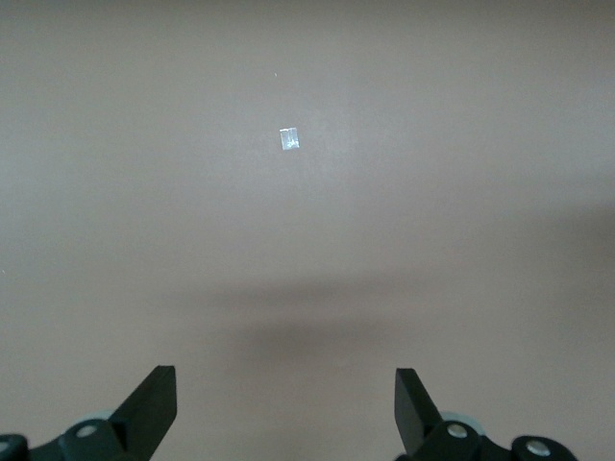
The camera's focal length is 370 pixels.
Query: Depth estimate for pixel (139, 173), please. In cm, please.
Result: Around 55.4 centimeters.
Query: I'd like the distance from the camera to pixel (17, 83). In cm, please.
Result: Around 54.2 centimeters.
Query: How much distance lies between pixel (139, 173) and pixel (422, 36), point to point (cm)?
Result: Around 46.1 centimeters.
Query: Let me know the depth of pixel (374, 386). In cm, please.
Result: Around 58.2 centimeters.
